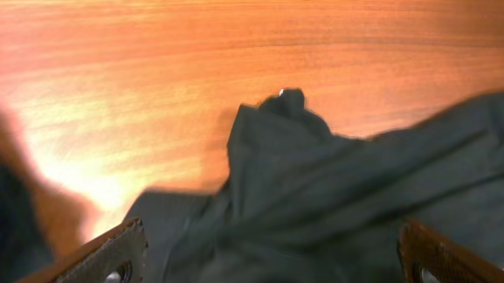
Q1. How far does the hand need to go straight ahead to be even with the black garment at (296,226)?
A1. About 18.2 cm.

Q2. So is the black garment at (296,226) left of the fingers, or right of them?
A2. Right.

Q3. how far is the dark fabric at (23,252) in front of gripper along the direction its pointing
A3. About 9.7 cm.

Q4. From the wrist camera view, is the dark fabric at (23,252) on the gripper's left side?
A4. Yes.

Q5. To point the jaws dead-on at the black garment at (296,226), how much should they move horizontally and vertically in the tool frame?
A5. 2.6 cm to the right, 17.7 cm down.

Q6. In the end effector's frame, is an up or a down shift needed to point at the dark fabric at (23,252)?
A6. Down.

